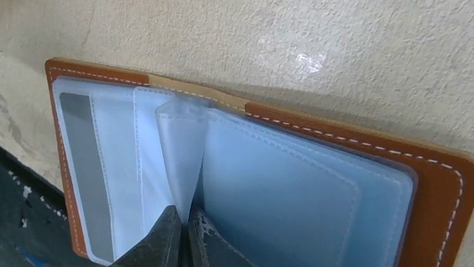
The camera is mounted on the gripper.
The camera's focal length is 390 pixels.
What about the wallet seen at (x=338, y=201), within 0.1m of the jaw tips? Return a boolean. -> True
